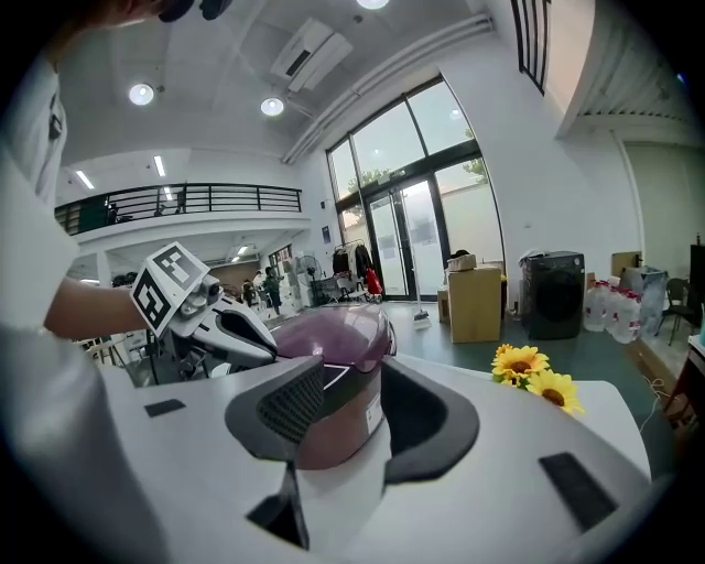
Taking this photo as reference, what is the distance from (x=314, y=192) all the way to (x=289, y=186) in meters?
0.940

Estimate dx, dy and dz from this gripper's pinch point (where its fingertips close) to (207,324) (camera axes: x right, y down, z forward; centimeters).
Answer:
(-17.3, 0.6, 5.7)

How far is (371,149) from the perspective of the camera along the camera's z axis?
333.9 cm

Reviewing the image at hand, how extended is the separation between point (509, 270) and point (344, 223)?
378.3 centimetres

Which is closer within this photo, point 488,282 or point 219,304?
point 219,304

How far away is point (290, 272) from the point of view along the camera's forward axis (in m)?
5.341

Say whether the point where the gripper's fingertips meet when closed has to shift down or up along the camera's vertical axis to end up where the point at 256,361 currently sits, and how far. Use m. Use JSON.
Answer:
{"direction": "down", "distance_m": 0.050}

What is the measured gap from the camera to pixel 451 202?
2547 mm

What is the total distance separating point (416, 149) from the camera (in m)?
2.670

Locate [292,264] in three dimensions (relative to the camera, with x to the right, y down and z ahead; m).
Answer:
(-1.977, -0.373, 5.216)

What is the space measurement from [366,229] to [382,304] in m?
1.791

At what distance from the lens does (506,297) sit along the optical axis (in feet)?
6.597

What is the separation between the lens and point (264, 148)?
3.933 metres

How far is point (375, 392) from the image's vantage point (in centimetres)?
21.9

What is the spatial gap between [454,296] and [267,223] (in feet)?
14.617

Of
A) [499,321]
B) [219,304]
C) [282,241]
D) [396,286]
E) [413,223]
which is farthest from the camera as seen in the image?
[282,241]

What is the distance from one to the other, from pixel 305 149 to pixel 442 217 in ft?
13.992

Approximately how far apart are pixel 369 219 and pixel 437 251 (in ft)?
5.565

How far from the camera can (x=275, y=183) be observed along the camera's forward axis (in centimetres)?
435.8

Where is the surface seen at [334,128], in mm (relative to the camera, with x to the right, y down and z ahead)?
(-493, -3805, 3443)

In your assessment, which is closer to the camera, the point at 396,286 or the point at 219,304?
the point at 219,304

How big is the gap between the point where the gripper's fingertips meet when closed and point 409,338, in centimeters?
224.6

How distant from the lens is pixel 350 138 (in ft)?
11.789

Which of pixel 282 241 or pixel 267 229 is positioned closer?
pixel 267 229

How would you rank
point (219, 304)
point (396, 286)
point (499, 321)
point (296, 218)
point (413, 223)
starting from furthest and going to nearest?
1. point (296, 218)
2. point (396, 286)
3. point (413, 223)
4. point (499, 321)
5. point (219, 304)

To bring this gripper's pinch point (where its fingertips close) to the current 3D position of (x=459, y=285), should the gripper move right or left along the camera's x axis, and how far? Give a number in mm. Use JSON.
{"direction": "right", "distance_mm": 1110}

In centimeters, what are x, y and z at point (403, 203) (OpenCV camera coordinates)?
(100.8, -147.1, 312.4)
